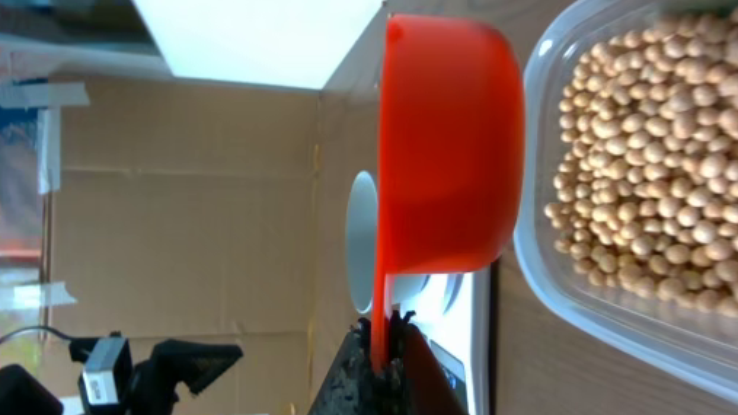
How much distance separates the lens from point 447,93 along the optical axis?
9.0cm

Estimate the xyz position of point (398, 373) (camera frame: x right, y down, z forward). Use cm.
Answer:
(0.5, 2.7, 7.7)

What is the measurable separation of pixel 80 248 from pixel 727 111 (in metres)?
1.197

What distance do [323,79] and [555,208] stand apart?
95.5cm

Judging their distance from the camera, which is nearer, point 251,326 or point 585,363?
point 585,363

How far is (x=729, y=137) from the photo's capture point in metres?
0.133

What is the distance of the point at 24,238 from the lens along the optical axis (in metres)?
1.035

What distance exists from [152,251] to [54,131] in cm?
34.1

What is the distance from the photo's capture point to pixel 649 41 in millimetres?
158

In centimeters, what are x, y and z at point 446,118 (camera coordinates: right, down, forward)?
(1.5, -1.7, 9.0)

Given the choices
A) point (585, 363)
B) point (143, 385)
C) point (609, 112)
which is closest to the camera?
point (609, 112)

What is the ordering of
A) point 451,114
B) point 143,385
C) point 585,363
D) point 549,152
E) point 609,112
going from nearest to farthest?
point 451,114, point 609,112, point 549,152, point 585,363, point 143,385

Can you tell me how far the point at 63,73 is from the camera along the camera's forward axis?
1.052 m

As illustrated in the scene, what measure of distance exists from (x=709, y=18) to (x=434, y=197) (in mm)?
116

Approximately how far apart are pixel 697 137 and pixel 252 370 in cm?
116.8

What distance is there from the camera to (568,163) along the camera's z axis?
0.192 m

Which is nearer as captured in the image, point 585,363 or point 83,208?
point 585,363

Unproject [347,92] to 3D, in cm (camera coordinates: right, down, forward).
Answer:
(-4.0, -21.5, 87.7)

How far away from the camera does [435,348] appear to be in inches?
15.90

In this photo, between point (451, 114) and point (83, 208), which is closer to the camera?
point (451, 114)

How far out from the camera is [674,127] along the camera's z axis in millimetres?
146

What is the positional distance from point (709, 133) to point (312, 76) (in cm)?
98.8

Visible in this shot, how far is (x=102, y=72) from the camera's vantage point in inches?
42.03
